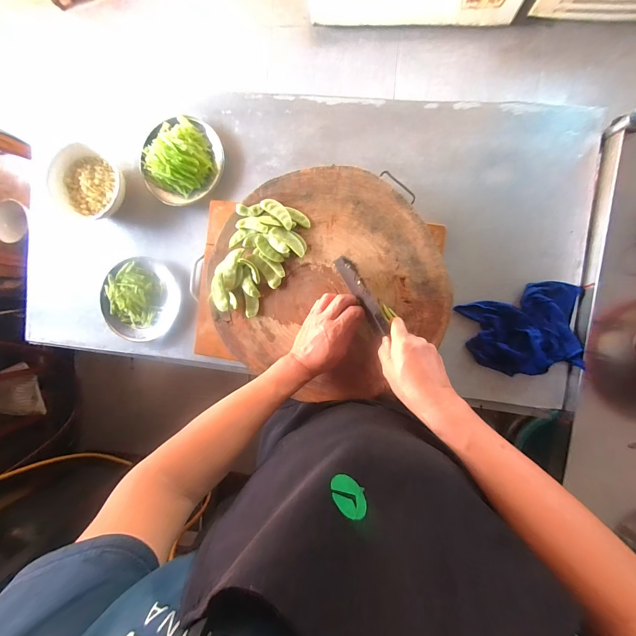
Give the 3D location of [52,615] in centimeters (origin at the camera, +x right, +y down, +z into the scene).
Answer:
(-18.1, 20.3, 19.5)

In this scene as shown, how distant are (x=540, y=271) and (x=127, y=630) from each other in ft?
2.419

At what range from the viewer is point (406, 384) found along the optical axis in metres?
0.377

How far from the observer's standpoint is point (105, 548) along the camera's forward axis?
24.3 cm

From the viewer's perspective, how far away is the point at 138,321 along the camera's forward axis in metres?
0.635

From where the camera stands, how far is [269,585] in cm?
16.4

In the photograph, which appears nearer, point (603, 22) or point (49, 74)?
point (603, 22)

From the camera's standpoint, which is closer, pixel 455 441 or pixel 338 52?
pixel 455 441

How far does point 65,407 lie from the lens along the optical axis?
135.3cm

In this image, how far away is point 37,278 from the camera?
0.674 metres

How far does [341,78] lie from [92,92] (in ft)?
3.753

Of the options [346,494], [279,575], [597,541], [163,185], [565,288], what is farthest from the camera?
[163,185]

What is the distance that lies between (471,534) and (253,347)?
0.399 metres

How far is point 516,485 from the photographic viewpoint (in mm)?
303

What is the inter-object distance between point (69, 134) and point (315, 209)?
5.164 ft

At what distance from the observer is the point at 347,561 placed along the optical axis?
203 millimetres

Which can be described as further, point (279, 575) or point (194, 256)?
point (194, 256)

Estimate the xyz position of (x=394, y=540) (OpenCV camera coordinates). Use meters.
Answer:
(0.061, 0.178, 0.229)

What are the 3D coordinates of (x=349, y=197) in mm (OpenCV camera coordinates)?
(54, -208, 493)

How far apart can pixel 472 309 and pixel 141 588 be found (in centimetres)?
61.6

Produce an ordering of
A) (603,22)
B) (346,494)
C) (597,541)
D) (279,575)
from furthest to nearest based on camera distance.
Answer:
(603,22) > (597,541) > (346,494) > (279,575)

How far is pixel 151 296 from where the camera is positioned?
2.063 feet

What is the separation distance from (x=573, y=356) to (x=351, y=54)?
135.6 centimetres
